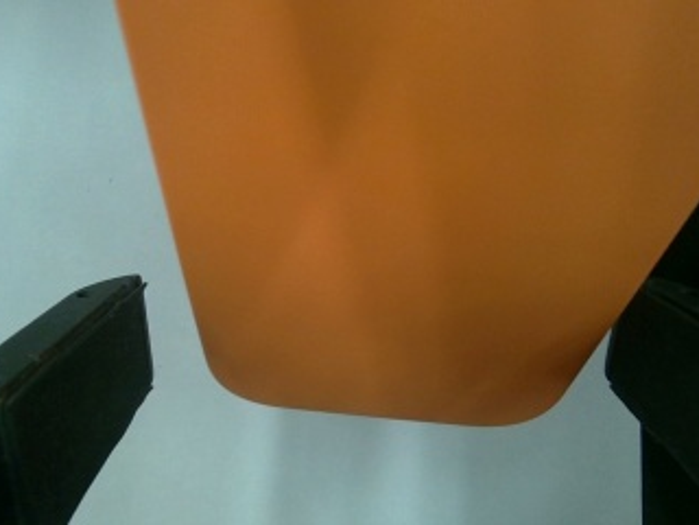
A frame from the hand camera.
depth of pixel (344,362)
1: 372 mm 2: 92 mm 3: 185 mm 4: 750 mm

2

Estimate depth: pixel (97,359).
1: 101 mm 2: 68 mm

2

Find the distance between pixel (84,184) and the camera.
1: 384 mm 2: 184 mm

2

In three-dimensional space, how far apart are pixel (97,359) and pixel (226,44)?
1: 48 mm 2: 77 mm

1

Range to pixel (370,405)?
1: 102 mm 2: 23 mm 3: 48 mm

1

Does pixel (226,44) appear deeper in the image than pixel (551,333)?
1: Yes 2: No

2

Based on this photo, what's the distance between pixel (18,101) and pixel (370,405)?
1: 389 mm 2: 196 mm

2

